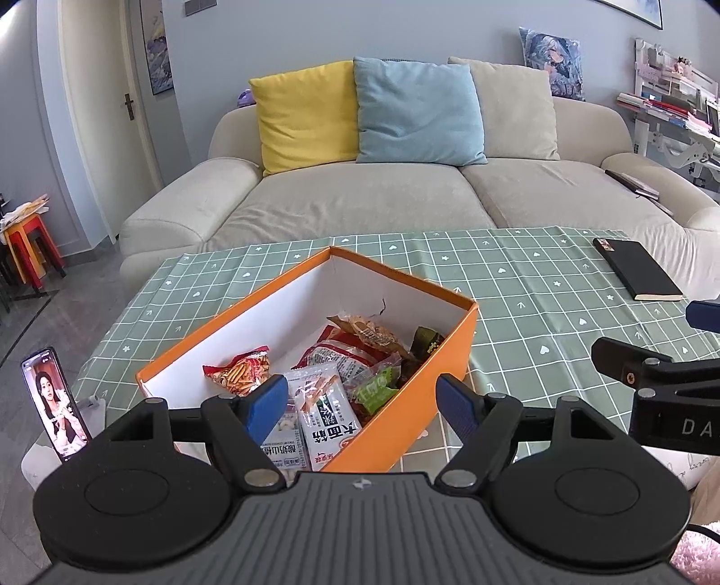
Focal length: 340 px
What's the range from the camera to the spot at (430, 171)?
96.6 cm
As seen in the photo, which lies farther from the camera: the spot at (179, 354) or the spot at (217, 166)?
The spot at (217, 166)
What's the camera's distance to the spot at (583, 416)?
7.6 cm
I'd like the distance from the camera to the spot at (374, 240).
68.3 cm
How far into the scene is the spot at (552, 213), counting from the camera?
73.1 cm
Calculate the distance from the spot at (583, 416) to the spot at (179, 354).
35.2 cm
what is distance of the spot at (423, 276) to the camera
56.1 cm
